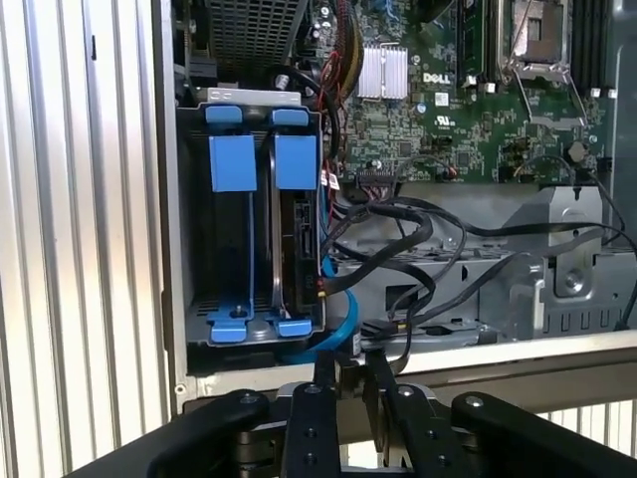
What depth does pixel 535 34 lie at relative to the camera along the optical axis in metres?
0.370

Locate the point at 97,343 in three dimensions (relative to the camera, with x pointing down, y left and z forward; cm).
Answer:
(7.9, 17.7, 31.3)

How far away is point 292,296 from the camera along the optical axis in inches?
7.98

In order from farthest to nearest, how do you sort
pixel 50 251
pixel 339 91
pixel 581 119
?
pixel 581 119
pixel 50 251
pixel 339 91

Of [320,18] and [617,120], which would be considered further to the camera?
[617,120]

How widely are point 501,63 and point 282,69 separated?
9.10 inches

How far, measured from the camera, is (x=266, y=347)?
0.646 feet

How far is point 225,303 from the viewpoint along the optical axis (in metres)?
0.247

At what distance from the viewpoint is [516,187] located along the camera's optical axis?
15.47 inches

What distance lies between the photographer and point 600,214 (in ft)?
0.986

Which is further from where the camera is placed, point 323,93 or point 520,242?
point 520,242

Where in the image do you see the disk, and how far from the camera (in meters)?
(299,234), 0.200 meters

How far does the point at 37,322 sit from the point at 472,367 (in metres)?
0.314

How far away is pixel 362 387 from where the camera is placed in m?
0.146

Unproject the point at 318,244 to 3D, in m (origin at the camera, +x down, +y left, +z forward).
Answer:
(0.000, 0.000, 0.204)

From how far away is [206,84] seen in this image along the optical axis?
0.668 ft

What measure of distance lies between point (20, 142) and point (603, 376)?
42.6 cm

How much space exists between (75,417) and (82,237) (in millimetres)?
145
